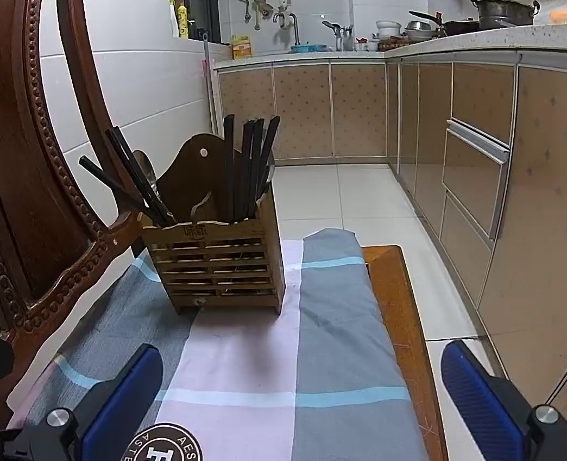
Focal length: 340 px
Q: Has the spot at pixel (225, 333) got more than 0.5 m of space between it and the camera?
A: No
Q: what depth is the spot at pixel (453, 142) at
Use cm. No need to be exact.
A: The camera is 95 cm from the spot at pixel (453, 142).
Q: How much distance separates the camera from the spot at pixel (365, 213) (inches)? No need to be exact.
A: That's 63 in.
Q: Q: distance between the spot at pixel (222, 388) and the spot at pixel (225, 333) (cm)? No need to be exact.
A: Estimated: 8 cm.
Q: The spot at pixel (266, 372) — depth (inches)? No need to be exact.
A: Estimated at 12 in.
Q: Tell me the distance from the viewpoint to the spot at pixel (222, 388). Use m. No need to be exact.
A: It's roughly 0.29 m from the lens.
